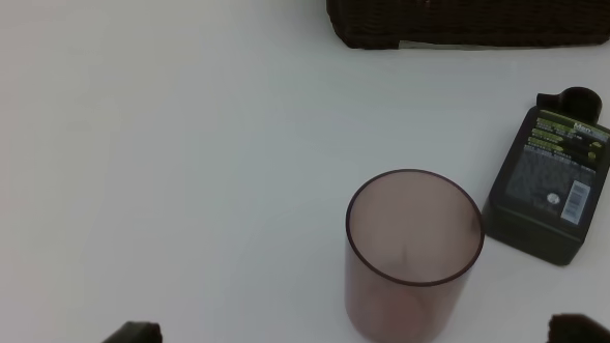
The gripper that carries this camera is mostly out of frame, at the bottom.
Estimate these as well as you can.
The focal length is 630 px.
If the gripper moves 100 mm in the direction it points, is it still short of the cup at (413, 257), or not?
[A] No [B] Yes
B

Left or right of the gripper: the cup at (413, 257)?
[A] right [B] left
A

